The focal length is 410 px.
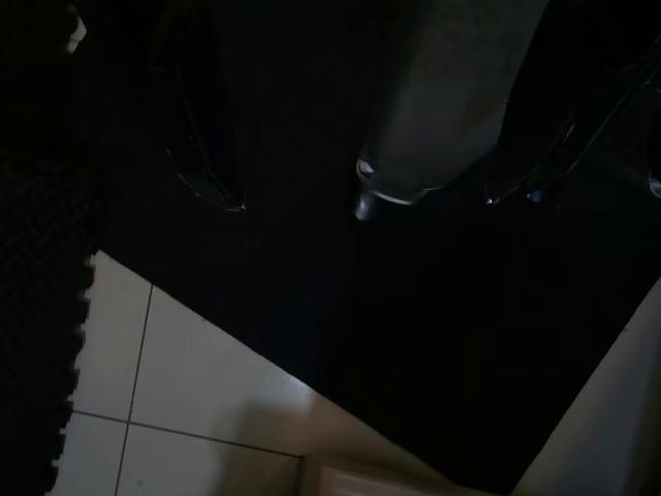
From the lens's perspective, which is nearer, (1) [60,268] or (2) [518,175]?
(2) [518,175]

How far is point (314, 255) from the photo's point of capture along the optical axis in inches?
25.16

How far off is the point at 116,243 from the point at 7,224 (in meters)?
0.14

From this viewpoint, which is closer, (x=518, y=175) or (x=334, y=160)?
(x=518, y=175)

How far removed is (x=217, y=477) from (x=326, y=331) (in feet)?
0.97

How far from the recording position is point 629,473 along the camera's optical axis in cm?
66.2

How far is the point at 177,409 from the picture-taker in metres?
0.65

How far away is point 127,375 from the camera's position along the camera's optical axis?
646mm

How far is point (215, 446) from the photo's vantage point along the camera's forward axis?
2.130 feet

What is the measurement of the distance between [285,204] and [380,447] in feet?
1.37

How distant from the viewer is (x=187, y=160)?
82 millimetres

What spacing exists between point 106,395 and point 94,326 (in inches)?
4.46

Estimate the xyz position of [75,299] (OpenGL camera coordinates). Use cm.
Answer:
(-39.2, -6.4, -62.0)

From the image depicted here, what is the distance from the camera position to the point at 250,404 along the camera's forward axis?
2.123 ft

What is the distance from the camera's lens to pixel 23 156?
0.53m

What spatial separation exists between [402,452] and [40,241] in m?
0.62

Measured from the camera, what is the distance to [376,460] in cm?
65.3

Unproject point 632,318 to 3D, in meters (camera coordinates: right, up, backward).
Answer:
(0.490, -0.099, -0.653)

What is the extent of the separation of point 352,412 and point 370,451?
0.07 metres

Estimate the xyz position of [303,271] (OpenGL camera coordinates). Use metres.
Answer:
(-0.043, -0.022, -0.640)
